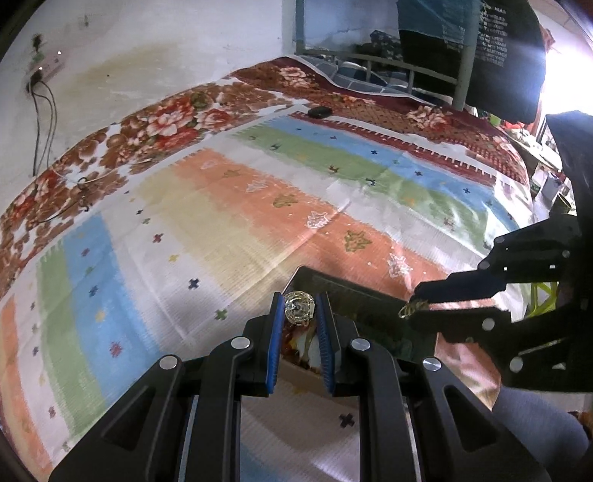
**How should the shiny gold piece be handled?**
Grip it gently to avoid bending it

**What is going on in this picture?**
A black gripper with blue-lined fingertips holds a shiny gold ornament above a small dark box on a colourful striped cloth, with a second black gripper at the right.

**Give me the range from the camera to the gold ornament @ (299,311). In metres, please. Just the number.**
0.116

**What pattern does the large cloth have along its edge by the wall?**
Red and brown flowers

